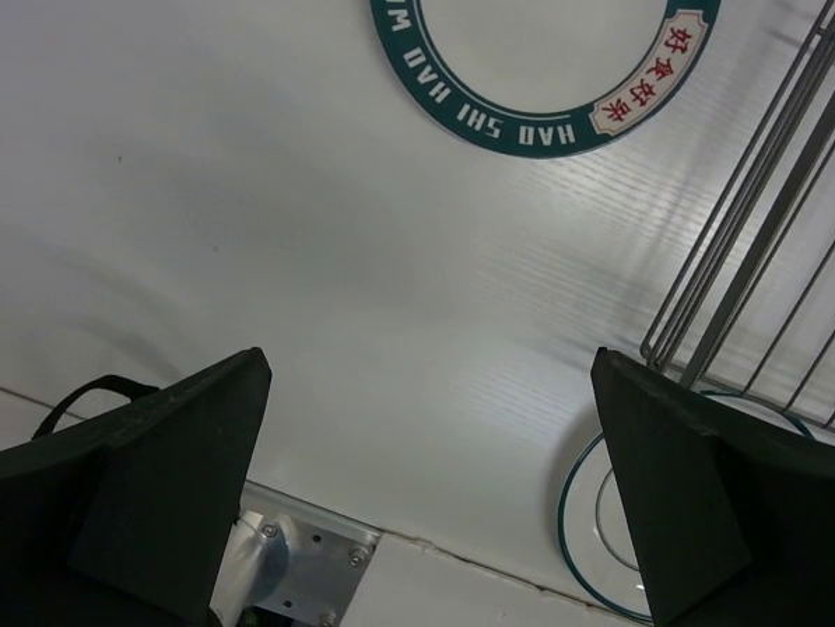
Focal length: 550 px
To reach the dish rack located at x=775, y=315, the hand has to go right.
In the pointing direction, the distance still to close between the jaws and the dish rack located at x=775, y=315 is 12.2 centimeters.
